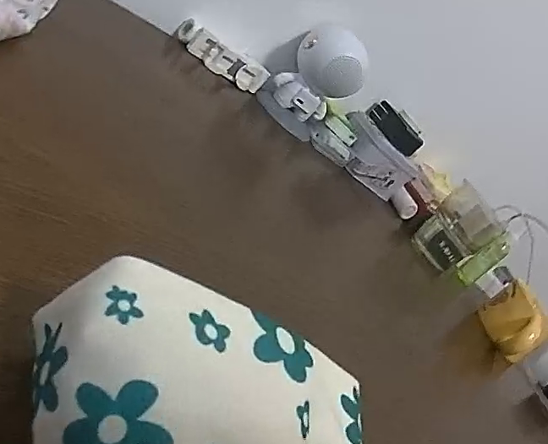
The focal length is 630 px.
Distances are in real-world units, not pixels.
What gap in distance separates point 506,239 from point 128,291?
31.70 inches

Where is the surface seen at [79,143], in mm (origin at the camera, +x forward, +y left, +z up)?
(342, 107, 46)

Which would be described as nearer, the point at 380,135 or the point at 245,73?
the point at 245,73

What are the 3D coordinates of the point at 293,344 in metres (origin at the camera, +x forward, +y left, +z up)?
(0.213, -0.007, -0.042)

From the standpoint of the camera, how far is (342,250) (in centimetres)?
55.3

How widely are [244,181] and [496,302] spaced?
1.591ft

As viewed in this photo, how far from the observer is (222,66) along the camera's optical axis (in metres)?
0.67

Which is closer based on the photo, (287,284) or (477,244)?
(287,284)

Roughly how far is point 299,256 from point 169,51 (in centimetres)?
26.2

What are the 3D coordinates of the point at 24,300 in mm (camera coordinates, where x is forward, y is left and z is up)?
(223, 94, -28)

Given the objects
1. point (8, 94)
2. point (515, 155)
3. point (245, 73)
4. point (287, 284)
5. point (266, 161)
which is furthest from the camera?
point (515, 155)

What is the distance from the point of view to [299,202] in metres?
0.56

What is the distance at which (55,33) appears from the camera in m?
0.43

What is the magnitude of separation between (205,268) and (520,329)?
57.6 cm

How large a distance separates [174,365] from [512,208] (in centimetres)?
100.6

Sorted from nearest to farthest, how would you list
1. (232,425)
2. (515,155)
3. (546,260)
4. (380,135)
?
(232,425) < (380,135) < (515,155) < (546,260)

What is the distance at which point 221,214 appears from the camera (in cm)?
41.4

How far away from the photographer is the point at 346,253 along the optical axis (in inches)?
21.99

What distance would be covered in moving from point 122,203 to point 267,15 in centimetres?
43.2

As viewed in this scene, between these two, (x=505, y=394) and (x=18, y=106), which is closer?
(x=18, y=106)

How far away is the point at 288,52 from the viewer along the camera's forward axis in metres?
0.73

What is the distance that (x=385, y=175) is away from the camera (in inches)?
32.18

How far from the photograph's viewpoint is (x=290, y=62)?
0.74 m
